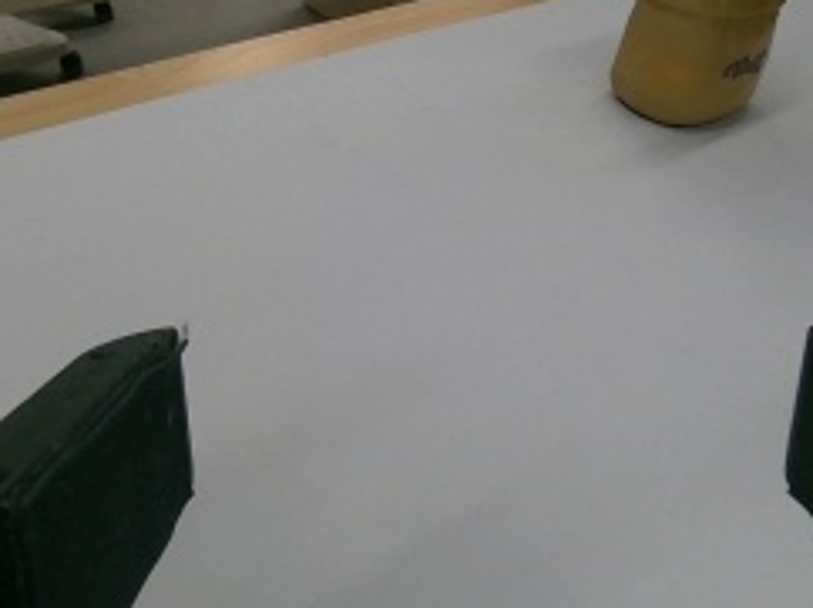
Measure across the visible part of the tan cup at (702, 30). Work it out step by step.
True span ≈ 7.3 cm
Edge pixels: (635, 8), (766, 52)
Apparent span = √((766 - 635)² + (52 - 8)²) = 138 px
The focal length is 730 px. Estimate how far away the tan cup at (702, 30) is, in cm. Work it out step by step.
Distance from the camera = focal length × true span / apparent span = 730 × 7.3 / 138 = 38.6 cm
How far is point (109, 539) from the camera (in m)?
0.076
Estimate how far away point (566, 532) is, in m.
0.219
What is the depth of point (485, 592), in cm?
20.6
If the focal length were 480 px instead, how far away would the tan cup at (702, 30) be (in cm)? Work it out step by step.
Distance from the camera = focal length × true span / apparent span = 480 × 7.3 / 138 = 25.4 cm
